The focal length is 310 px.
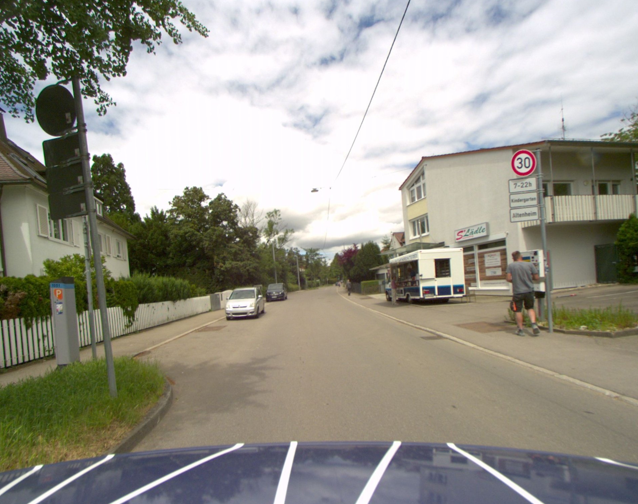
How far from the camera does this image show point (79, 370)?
5.37 m

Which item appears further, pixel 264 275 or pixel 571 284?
pixel 264 275

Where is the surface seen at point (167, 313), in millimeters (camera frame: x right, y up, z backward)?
(-7256, -2931, -13865)

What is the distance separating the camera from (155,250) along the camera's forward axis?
87.2 feet

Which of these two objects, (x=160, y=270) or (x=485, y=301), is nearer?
(x=485, y=301)

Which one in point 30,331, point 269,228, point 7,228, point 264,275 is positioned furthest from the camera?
point 269,228

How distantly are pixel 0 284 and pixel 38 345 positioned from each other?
1716 mm

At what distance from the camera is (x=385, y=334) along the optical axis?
386 inches

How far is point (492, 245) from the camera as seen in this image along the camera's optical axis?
19.2 meters

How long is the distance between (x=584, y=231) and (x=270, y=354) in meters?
18.9

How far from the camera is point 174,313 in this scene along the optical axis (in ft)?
47.6

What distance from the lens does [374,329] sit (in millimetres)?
10819

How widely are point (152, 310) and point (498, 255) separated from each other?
18.1 meters

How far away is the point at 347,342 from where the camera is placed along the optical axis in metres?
8.65

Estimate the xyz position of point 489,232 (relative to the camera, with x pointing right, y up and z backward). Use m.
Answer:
(9.46, 1.01, -18.17)

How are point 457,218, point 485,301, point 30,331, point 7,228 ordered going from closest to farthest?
point 30,331 < point 7,228 < point 485,301 < point 457,218

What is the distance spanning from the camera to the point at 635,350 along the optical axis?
6118 millimetres

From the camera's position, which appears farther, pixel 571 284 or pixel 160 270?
pixel 160 270

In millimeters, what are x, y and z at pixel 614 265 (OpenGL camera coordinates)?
(15116, -801, -17074)

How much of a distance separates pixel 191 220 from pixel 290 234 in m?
26.6

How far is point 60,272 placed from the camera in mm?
9923

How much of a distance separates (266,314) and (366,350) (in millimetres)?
11099

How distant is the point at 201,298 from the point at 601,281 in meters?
22.7
